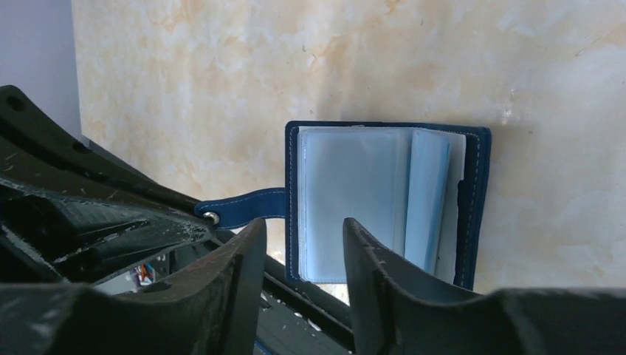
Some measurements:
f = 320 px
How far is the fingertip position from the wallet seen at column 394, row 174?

My estimate: 6.1 centimetres.

